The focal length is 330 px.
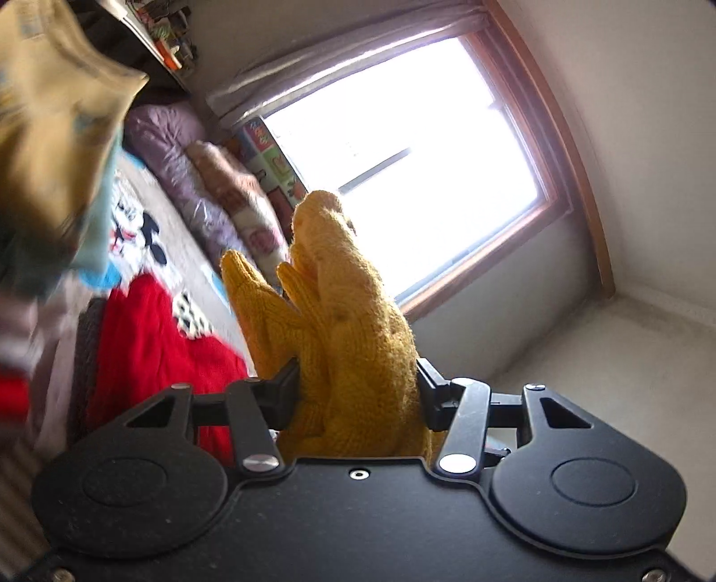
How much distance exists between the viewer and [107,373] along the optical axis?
0.188m

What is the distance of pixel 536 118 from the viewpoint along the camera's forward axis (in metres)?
1.642

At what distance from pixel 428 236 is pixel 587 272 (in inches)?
51.33

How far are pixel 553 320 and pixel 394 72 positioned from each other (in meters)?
1.879

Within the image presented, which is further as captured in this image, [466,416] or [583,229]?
[583,229]

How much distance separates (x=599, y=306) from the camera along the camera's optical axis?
75.71 inches

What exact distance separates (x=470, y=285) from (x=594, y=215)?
98.4cm

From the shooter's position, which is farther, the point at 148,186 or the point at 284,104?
the point at 284,104

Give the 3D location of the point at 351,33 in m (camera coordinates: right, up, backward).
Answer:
(-0.042, 1.153, -1.188)

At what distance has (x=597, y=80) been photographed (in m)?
1.159

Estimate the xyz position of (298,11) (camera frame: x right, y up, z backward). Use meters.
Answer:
(-0.296, 1.330, -1.170)

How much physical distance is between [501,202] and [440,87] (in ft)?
2.518

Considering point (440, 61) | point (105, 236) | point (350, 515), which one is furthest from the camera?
point (440, 61)

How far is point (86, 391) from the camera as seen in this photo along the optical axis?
18.8cm

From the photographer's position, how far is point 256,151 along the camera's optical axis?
1334 mm

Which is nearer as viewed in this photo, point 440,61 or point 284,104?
point 284,104

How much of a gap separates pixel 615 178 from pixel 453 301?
126.2cm

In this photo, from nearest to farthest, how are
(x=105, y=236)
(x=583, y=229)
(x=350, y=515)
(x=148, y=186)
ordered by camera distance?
(x=350, y=515)
(x=105, y=236)
(x=148, y=186)
(x=583, y=229)

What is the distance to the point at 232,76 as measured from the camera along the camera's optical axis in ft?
3.769

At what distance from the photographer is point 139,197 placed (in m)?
0.673

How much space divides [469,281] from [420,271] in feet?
0.930

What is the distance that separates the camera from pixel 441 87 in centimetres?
156.6

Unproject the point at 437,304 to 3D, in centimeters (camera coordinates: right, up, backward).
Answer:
(42.4, -8.9, -180.4)
